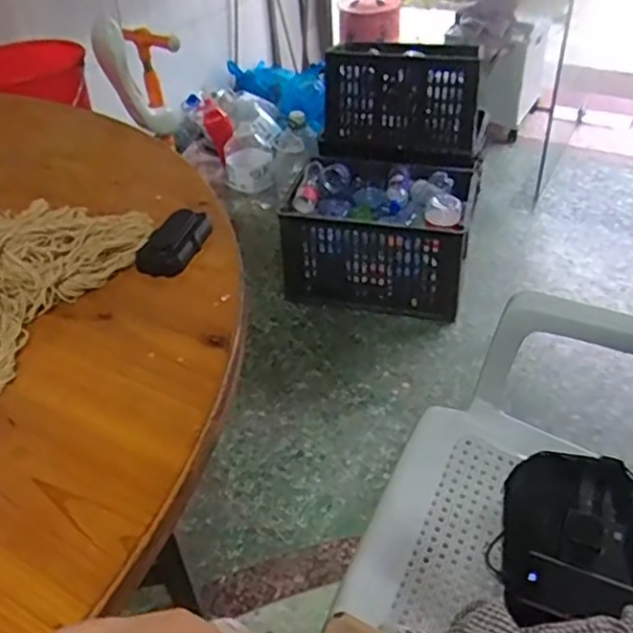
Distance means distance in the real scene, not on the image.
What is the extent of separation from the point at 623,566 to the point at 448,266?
103.7cm

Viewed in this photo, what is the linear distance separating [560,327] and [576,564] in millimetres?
294

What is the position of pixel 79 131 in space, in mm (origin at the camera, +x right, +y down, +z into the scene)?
(-343, -269, 990)

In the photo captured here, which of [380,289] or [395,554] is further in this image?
[380,289]

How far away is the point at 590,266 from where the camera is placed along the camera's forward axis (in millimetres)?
1981

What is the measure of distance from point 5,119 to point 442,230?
1009 millimetres

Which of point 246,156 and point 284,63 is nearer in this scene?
point 246,156

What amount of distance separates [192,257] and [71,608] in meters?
0.377

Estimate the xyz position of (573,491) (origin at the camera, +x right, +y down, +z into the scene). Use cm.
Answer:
(33.5, 22.8, 86.5)

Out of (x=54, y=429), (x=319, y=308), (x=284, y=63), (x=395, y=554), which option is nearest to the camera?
(x=54, y=429)

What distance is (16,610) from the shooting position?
0.429 m

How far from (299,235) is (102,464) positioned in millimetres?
1305

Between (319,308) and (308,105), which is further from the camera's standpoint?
(308,105)

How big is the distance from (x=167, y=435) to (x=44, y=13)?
1.834 metres

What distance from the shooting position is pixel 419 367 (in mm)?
1643

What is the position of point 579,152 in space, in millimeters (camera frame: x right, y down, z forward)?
(991, -617, 2480)

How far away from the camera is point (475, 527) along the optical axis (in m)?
0.871

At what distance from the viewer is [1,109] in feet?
3.496

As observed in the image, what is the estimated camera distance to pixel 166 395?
22.12 inches

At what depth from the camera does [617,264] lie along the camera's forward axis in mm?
1986

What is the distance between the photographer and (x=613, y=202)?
2.293 m

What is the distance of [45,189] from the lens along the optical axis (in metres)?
0.869

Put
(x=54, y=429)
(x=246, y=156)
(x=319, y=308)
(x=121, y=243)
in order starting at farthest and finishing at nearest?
(x=246, y=156) > (x=319, y=308) > (x=121, y=243) > (x=54, y=429)
